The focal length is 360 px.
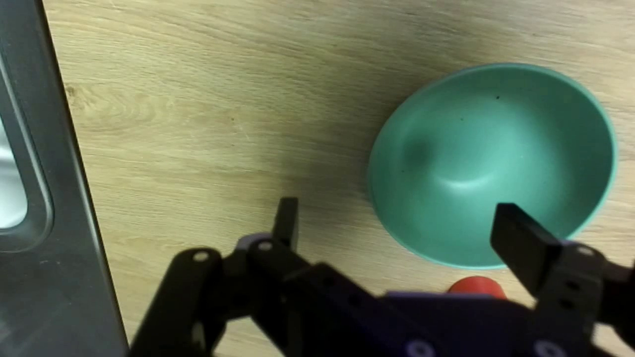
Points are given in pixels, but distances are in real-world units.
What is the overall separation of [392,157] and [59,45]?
308 mm

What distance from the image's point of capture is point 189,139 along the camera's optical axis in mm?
344

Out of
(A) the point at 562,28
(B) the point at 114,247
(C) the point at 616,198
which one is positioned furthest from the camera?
(B) the point at 114,247

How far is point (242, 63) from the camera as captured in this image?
0.993 feet

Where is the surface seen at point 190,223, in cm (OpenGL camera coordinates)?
(-14.0, -4.8, -39.1)

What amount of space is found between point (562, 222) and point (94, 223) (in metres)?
0.46

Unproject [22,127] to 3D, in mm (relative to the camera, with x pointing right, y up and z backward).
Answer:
(-308, 54, -376)

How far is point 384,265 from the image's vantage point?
14.73 inches

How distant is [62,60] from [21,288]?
0.36 m

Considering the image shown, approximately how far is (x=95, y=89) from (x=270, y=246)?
31.2cm

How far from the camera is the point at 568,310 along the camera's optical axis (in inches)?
3.26

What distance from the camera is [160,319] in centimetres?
8.4

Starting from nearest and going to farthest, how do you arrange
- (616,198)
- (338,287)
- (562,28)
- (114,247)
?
(338,287), (562,28), (616,198), (114,247)

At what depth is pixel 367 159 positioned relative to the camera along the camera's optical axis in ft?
1.06

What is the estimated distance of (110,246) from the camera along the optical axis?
1.399 feet

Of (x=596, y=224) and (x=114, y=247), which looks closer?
(x=596, y=224)

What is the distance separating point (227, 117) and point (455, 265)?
227 mm

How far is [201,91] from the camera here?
32.0 cm

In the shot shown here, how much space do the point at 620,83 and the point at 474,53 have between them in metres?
0.11

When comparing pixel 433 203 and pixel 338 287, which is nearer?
pixel 338 287

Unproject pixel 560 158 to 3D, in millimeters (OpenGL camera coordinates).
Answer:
(174, 15, -264)

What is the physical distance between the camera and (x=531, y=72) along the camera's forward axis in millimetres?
218

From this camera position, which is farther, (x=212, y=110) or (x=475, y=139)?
(x=212, y=110)
